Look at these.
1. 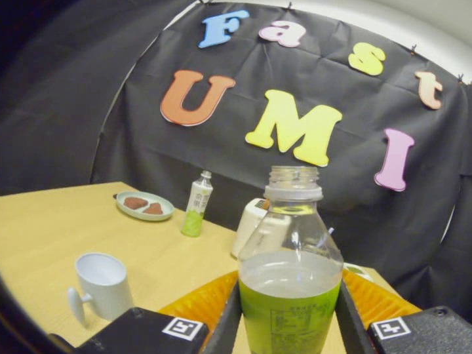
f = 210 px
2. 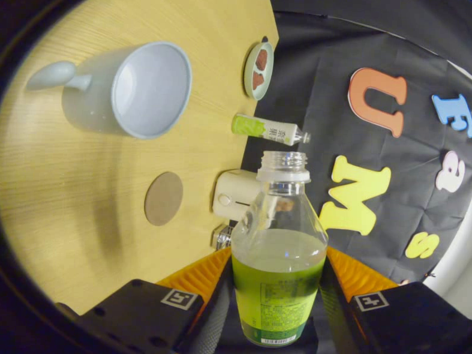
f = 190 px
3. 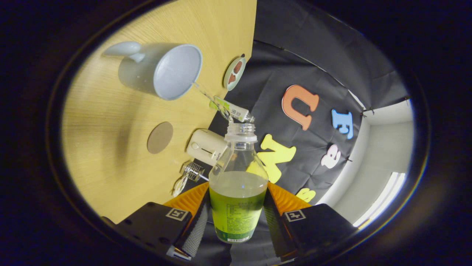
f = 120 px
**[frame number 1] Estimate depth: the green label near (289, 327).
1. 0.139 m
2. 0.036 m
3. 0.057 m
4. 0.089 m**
4. 0.089 m

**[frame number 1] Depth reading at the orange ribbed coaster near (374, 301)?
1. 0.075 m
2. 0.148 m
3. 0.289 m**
1. 0.075 m

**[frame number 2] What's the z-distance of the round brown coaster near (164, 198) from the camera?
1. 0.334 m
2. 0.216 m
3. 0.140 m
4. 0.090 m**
1. 0.334 m

